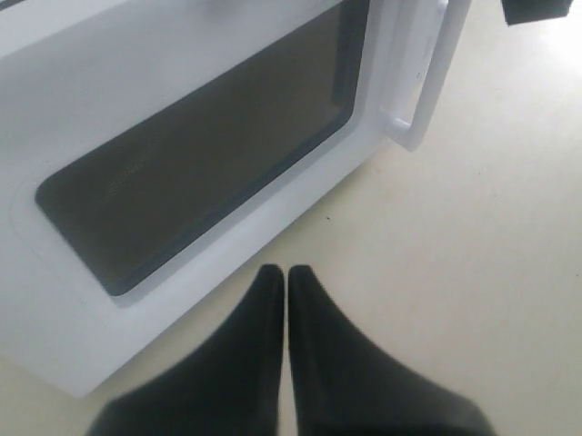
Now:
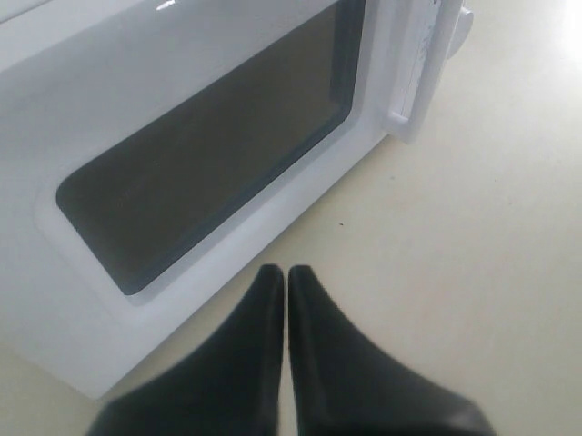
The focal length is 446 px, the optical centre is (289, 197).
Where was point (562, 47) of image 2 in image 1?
[547, 42]
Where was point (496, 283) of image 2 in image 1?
[483, 277]
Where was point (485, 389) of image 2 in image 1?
[472, 382]
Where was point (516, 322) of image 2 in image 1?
[502, 315]
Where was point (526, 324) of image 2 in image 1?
[512, 317]
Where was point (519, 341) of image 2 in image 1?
[506, 334]
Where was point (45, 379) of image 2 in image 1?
[32, 381]
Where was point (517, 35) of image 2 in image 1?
[503, 30]
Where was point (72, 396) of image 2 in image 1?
[59, 398]
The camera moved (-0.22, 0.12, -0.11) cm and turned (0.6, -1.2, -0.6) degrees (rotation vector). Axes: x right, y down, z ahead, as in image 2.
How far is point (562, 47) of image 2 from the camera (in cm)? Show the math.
Match in image 1: (547, 42)
Lens distortion: small
With the camera's turn undone = (547, 42) rotated by (-0.6, 1.2, 0.6) degrees = (560, 48)
Parallax in x = 560 − 562 = -2 px, too small to triangulate
Depth ≈ 56.5 cm
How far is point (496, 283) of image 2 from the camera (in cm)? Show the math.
Match in image 1: (483, 277)
Lens distortion: small
With the camera's turn undone = (483, 277) rotated by (-0.6, 1.2, 0.6) degrees = (494, 285)
Parallax in x = 494 − 496 = -2 px, too small to triangulate
Depth ≈ 37.8 cm
